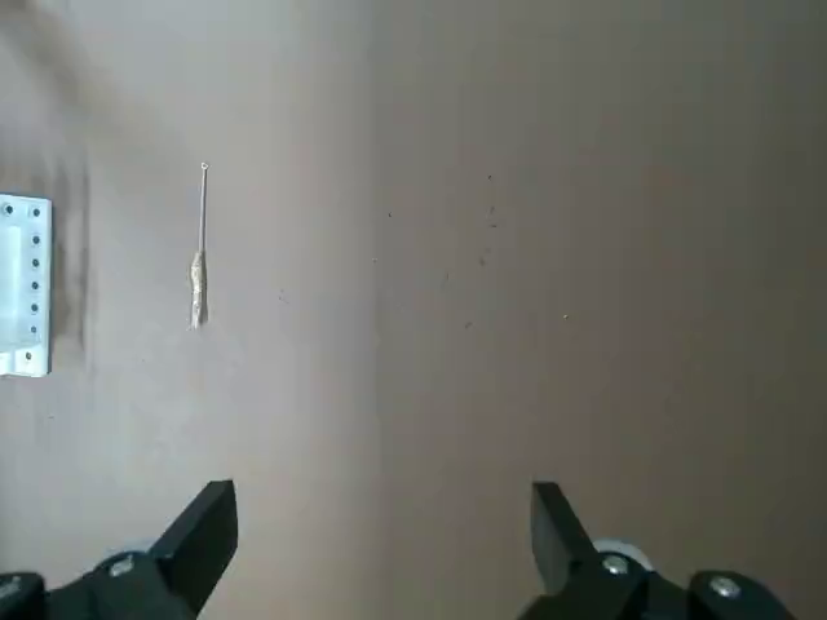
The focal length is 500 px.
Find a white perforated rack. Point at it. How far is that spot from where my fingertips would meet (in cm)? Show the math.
Where the fingertips would meet: at (387, 487), depth ≈ 15.6 cm
White perforated rack: at (23, 216), depth ≈ 59.1 cm
Forward = object depth - fingertip depth = 59.1 - 15.6 = 43.5 cm
Right of the fingertips ≈ -45.7 cm
Down from the fingertips ≈ -16.9 cm
Straight-line distance = √(forward² + right² + down²) = √(43.5² + (-45.7)² + (-16.9)²) = 65.3 cm
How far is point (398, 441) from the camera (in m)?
0.61
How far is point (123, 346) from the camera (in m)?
0.62
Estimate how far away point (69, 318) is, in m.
0.62
